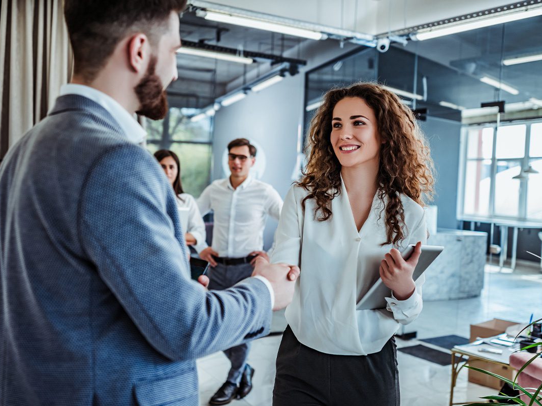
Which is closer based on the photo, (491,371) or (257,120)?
(491,371)

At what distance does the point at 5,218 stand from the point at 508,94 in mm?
4798

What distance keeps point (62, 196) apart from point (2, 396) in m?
0.38

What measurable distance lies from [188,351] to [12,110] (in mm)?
4165

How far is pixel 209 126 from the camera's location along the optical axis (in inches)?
255

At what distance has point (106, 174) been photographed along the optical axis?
781 mm

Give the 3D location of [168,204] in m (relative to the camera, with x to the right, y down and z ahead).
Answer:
(-0.18, 0.00, 0.87)

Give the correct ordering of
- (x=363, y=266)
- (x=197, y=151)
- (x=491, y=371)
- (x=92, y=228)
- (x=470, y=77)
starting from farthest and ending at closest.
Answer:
(x=197, y=151), (x=470, y=77), (x=491, y=371), (x=363, y=266), (x=92, y=228)

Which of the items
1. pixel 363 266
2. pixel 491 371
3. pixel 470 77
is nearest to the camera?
pixel 363 266

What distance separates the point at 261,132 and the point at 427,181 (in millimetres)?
5501

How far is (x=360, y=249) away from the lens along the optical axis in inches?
64.2

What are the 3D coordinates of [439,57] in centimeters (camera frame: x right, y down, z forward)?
(186, -161, 547)

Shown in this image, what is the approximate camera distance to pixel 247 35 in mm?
6868

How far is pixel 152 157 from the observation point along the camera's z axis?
0.84 metres

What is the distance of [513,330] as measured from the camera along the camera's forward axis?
369cm

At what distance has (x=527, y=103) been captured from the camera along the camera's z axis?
453 cm

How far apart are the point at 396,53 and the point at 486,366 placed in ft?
12.2

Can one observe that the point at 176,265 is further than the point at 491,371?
No

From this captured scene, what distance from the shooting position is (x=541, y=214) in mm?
4521

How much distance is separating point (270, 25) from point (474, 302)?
3.49 m

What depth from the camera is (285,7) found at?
6109mm

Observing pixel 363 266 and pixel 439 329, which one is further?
pixel 439 329

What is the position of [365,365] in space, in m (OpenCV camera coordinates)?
(0.30, 0.51, 1.56)
